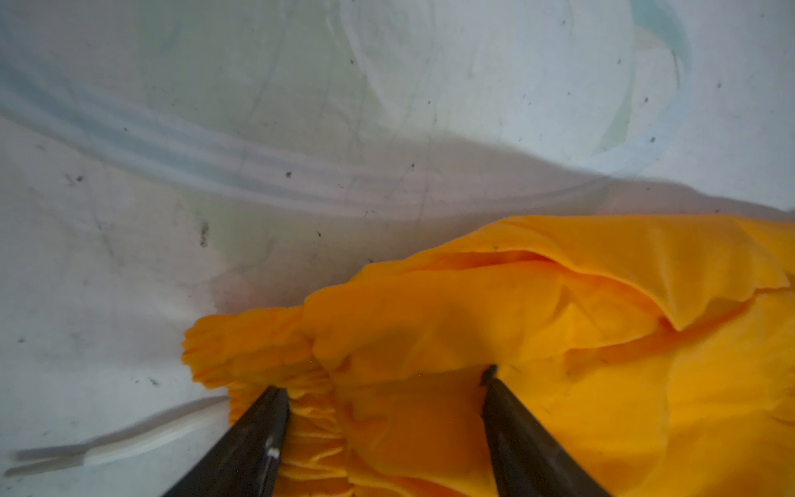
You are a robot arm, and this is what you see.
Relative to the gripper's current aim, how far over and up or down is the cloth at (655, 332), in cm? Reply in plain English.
You point straight at the cloth after moving 10.8 cm right and 0.7 cm up.
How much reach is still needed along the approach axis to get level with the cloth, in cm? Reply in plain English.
To be level with the cloth, the gripper must still advance 2.1 cm.
